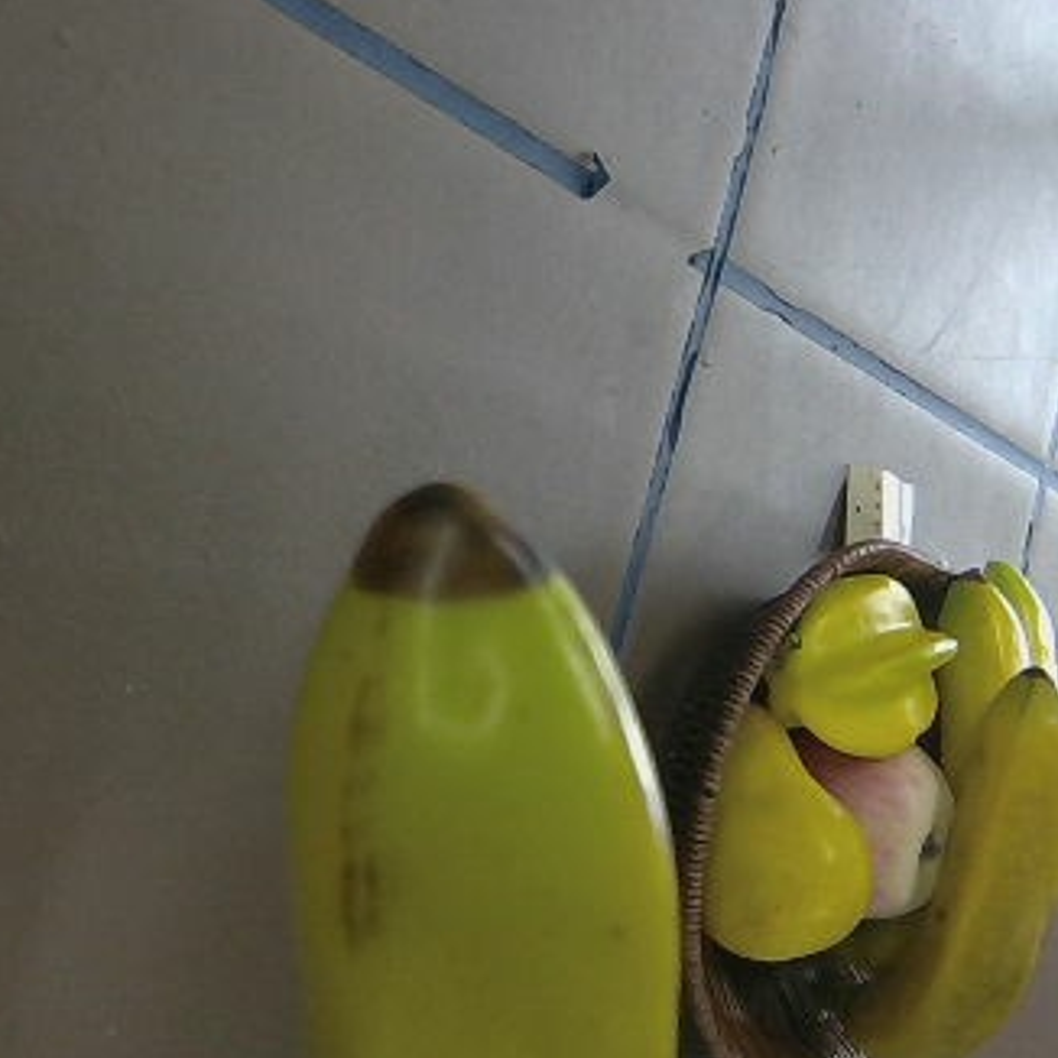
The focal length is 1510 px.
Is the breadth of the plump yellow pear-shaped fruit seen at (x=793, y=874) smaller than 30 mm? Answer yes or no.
No.
